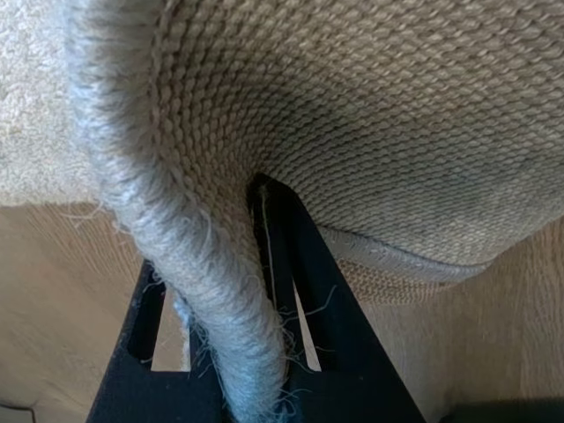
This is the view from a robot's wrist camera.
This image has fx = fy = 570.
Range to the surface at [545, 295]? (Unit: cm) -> 41.9 cm
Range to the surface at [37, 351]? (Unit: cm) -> 78.8 cm
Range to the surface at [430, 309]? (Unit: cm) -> 46.2 cm
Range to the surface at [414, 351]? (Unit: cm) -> 52.6 cm
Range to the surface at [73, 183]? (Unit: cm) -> 38.4 cm
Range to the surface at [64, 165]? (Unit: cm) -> 36.7 cm
